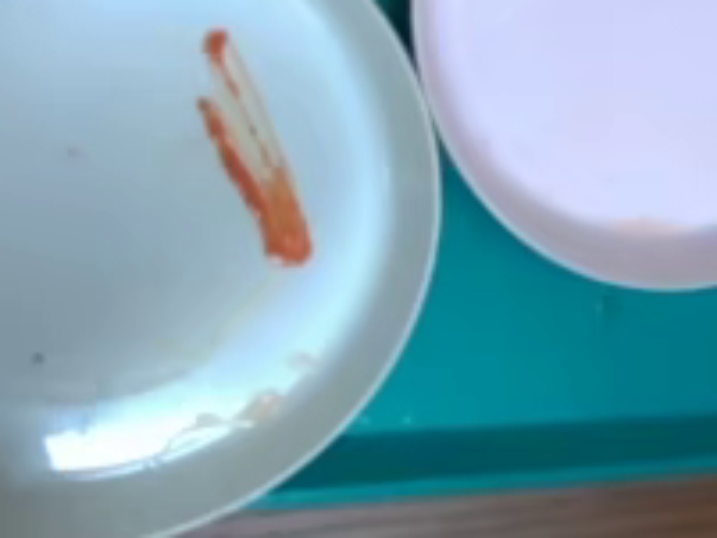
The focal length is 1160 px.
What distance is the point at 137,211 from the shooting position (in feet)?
1.13

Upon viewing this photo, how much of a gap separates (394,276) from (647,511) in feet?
0.46

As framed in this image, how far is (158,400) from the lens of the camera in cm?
36.0

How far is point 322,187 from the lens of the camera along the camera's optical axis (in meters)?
0.35

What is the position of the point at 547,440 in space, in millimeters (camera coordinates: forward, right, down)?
(395, 64, 59)

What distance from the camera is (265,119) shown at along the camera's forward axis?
1.121ft

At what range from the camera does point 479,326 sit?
1.246ft

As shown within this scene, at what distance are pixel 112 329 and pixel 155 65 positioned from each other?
7.5 cm

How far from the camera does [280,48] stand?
336 millimetres

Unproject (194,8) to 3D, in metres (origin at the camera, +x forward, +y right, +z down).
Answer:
(0.331, -0.042, -0.070)

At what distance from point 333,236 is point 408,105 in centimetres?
4.6

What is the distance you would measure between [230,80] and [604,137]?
115 millimetres

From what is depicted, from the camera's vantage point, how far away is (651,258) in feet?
1.23

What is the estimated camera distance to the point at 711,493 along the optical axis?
0.42m

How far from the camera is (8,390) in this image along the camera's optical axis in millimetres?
352

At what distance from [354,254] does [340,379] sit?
1.48 inches

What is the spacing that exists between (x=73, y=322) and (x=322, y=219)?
0.07m

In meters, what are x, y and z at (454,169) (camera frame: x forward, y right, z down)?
(0.362, 0.030, -0.031)
